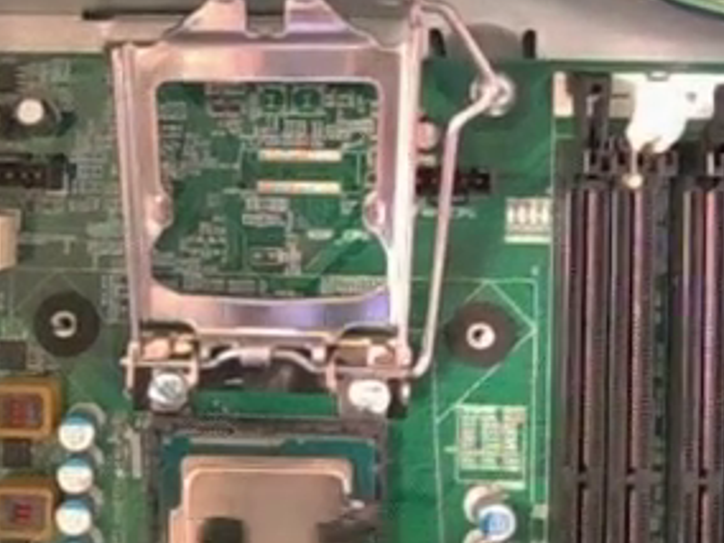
What's the camera depth reading for the load plate located at (133,207)? No need to be exact. Say it as you would aloud. sixteen centimetres
i need the depth for the socket located at (276,442)
No need to be exact. Say it as you would aloud. eighteen centimetres
camera to the point at (613,521) distance pls
No need to be exact. Say it as you would aloud. nineteen centimetres
What's the distance from my viewpoint to the cpu located at (281,500)? No need to be exact. Say it as you would aloud. eighteen centimetres
Tell me the distance between the cpu located at (281,500) and the socket located at (276,442). No need to be exact. Say it as you would aloud. one centimetre
How far is the point at (144,286) from where the picture was taken? No need to be exact. Say it as you would aloud. seventeen centimetres
Not the pixel distance, the real one: how far is the point at (62,391) from the load plate located at (133,207)? No need to be exact. Say it as you would aloud. four centimetres
